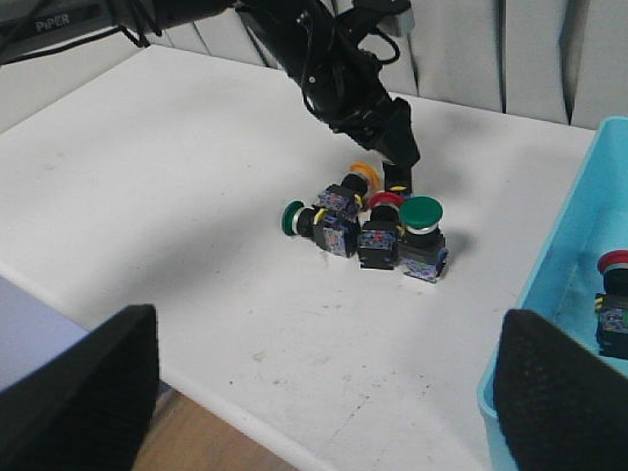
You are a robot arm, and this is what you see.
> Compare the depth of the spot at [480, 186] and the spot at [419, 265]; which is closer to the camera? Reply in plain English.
The spot at [419, 265] is the nearer one.
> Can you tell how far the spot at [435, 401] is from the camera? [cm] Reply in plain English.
It's 44.6 centimeters away.
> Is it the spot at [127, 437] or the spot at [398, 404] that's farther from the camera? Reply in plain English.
Looks like the spot at [398, 404].
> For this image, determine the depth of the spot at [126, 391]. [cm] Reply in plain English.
About 10.1 centimeters from the camera.
